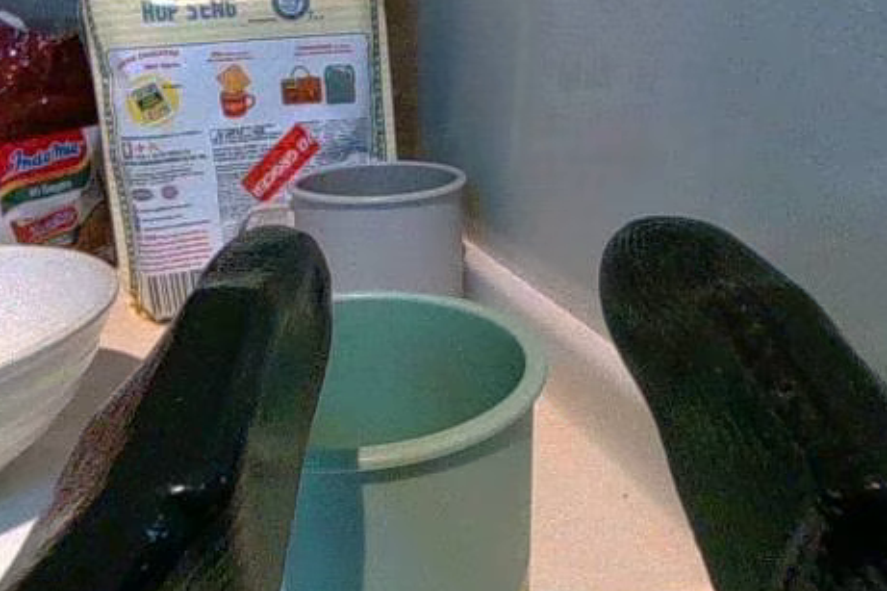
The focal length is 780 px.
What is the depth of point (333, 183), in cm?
40.6
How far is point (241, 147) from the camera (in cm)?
40.0
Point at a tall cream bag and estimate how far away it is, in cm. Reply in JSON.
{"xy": [235, 43], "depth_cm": 38.3}
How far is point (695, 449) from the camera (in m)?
0.08
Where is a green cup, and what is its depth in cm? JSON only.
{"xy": [406, 566], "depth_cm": 14.3}
